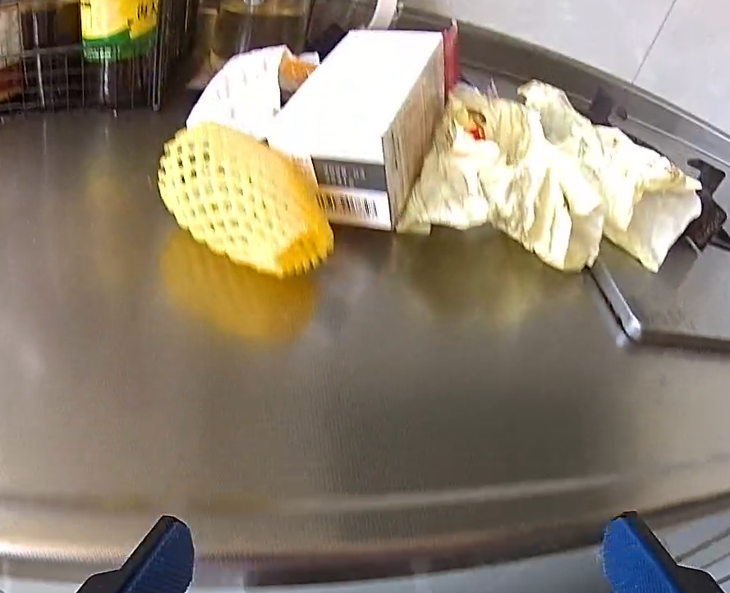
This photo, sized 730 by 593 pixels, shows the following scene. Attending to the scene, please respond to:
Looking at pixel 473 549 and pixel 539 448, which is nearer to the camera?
pixel 473 549

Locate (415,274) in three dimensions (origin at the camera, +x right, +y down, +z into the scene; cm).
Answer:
(2.5, -1.1, 25.7)

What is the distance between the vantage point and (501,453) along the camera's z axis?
18.9 cm

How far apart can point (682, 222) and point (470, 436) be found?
0.890 feet

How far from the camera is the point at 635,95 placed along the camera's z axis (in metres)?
0.653

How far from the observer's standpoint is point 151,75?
0.319 meters

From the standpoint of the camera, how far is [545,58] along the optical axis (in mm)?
610

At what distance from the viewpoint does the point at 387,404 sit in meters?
0.195

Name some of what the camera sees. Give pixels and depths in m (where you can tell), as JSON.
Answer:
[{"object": "steel counter", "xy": [73, 374], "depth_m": 0.171}, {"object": "white carton", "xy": [369, 120], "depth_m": 0.217}, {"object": "yellow foam fruit net", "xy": [237, 202]}]

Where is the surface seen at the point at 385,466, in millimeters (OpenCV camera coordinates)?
(7, 61, 174)

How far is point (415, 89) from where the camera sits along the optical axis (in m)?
0.236

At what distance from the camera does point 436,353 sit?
220 mm

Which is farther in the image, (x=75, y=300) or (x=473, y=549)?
(x=75, y=300)

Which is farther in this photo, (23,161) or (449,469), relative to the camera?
(23,161)

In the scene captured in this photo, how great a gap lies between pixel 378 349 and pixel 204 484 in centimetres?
9.3

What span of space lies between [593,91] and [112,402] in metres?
0.724

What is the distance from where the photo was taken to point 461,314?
24.3cm

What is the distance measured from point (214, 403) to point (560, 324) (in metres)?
0.181
